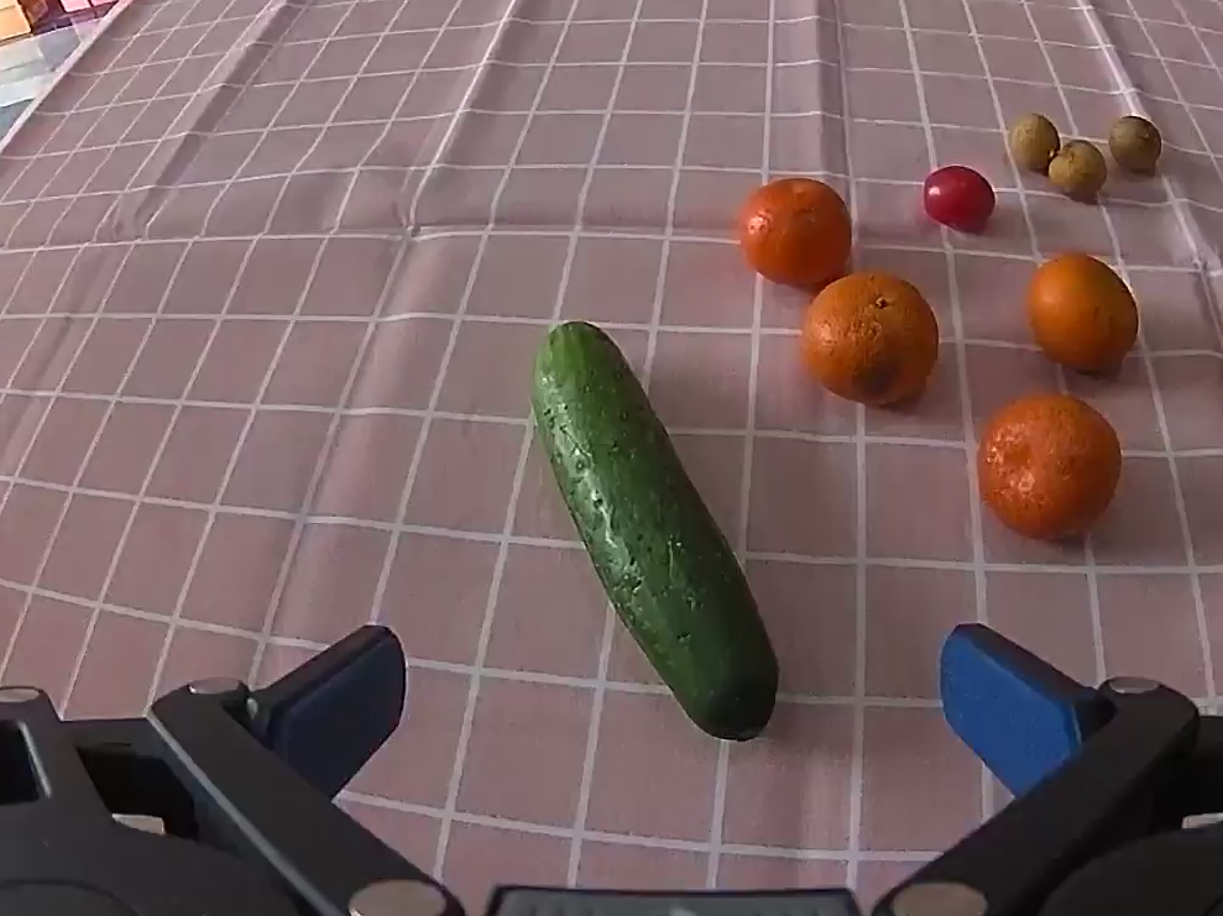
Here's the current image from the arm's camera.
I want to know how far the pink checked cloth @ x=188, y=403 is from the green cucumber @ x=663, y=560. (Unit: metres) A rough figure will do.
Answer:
0.23 m
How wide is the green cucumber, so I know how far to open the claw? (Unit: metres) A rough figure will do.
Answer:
0.04 m
